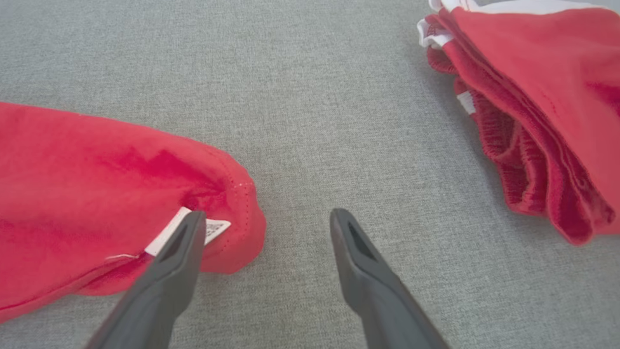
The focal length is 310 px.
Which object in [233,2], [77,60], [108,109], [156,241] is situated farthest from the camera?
[233,2]

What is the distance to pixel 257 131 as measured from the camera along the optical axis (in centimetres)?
18.7

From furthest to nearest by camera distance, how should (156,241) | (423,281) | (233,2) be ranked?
(233,2) → (423,281) → (156,241)

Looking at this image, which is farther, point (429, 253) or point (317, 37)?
point (317, 37)

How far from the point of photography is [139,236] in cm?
13.1

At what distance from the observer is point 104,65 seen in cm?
20.5

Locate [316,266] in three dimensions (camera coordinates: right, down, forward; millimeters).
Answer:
(3, 45, 151)

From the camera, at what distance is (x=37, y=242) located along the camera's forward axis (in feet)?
0.41

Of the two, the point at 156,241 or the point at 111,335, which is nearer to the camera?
the point at 111,335

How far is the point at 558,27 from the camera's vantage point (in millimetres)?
202

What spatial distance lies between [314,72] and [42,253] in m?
0.19

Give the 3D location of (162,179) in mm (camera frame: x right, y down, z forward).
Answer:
(-71, 2, 145)

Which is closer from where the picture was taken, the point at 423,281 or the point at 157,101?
the point at 423,281

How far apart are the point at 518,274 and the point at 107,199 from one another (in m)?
0.21

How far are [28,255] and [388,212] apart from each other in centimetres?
17.6

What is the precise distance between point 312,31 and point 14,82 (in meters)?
0.21

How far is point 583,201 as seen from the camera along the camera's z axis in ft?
0.47

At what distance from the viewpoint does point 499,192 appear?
0.607 feet

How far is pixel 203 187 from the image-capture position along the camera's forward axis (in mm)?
142

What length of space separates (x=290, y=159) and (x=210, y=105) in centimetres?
6.3

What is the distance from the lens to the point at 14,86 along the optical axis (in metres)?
0.19

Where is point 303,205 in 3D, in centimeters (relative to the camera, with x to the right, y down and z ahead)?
(-0.3, 1.7, 16.7)
